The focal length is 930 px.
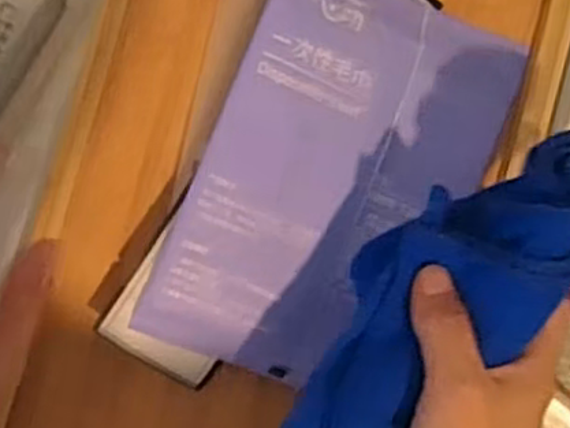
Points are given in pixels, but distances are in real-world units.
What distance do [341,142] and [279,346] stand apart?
0.098m

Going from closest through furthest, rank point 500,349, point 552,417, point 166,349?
1. point 500,349
2. point 166,349
3. point 552,417

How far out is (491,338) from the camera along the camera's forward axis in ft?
1.129

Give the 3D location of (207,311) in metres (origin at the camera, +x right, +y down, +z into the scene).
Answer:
(-0.035, 0.043, 0.417)

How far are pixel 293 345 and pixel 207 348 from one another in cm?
4.1

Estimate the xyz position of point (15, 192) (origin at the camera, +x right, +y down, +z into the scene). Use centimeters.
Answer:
(-12.4, -1.0, 42.5)

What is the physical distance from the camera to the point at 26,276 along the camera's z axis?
34.4 centimetres

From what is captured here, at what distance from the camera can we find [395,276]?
0.368 m

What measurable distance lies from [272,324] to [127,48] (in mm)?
145

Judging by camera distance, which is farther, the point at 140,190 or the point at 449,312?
the point at 140,190

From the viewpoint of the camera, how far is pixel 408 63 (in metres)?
0.439

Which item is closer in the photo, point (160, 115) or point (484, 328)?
point (484, 328)

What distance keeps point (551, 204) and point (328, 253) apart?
11.9cm

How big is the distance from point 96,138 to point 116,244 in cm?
5.0

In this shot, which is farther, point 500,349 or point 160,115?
point 160,115

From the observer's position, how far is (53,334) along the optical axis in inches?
16.62

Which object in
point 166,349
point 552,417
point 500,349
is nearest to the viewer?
point 500,349

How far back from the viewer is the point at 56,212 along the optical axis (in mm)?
416

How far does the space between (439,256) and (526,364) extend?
52mm

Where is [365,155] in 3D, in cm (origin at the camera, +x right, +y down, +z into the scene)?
(3.7, -2.7, 43.2)

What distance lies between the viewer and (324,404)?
363 mm

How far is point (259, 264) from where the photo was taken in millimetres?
419

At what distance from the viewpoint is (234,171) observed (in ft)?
1.352
